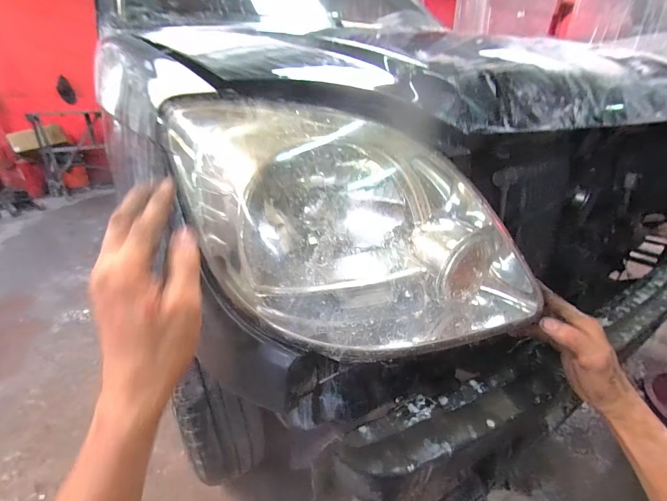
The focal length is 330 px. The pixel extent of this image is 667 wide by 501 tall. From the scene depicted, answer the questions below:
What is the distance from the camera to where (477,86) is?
350 millimetres

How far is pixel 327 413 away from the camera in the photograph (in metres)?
0.487

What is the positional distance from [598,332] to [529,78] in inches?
11.68

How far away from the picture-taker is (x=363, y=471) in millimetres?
332

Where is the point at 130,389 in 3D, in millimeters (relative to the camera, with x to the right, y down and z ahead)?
(-136, 93, 218)

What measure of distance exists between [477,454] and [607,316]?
313 mm

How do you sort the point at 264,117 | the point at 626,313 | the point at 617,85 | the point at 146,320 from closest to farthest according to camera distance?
the point at 146,320 → the point at 264,117 → the point at 617,85 → the point at 626,313

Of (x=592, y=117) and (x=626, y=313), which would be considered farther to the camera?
(x=626, y=313)

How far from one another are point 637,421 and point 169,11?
1234 mm

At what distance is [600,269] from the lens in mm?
865

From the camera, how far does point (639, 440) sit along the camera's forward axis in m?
0.329

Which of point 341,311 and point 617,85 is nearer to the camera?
point 341,311

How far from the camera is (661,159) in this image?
2.544 ft

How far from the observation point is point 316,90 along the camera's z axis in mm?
346

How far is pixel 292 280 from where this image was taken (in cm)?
28.7

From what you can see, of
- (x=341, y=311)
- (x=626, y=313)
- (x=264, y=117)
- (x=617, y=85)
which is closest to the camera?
(x=341, y=311)

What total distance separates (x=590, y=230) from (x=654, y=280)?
139 millimetres

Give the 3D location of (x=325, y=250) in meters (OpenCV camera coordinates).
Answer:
(-0.007, 0.000, 0.289)

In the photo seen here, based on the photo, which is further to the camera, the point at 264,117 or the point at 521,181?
the point at 521,181

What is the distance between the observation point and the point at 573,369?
0.365 m

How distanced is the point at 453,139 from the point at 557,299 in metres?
0.225

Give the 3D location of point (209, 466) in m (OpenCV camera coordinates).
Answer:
(-0.258, 0.450, 0.679)

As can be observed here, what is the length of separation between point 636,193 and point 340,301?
3.150 ft
